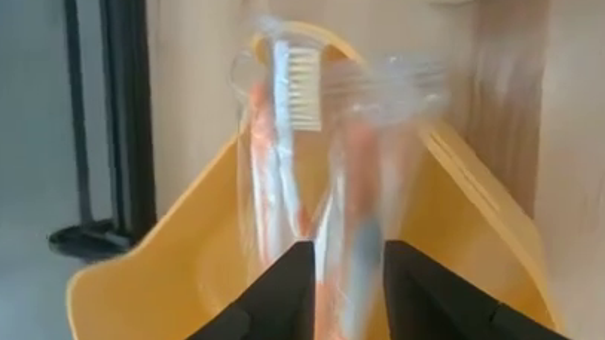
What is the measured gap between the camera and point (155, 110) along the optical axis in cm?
30.2

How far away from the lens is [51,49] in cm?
185.2

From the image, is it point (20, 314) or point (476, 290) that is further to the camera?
point (20, 314)

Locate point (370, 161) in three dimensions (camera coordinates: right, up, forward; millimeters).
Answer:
(20, 3, 142)

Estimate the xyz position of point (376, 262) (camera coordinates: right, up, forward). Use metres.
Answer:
(0.023, -0.028, 0.147)

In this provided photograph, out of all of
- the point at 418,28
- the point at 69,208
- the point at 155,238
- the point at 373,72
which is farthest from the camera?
the point at 69,208

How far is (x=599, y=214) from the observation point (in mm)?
176

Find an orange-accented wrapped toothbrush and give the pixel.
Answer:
[354, 224]

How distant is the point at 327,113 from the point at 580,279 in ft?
0.40

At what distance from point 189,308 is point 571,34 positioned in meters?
0.22

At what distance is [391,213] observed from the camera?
0.477 feet

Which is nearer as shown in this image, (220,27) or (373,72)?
(373,72)

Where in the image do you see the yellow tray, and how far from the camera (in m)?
[133,308], 0.247 m

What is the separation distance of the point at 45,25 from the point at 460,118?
2024mm

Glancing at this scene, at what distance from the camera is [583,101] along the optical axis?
17.5 centimetres

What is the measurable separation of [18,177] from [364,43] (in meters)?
2.25

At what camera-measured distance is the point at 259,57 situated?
0.511 ft

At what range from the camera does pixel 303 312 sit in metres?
0.07

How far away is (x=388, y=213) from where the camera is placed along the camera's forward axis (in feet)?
0.48
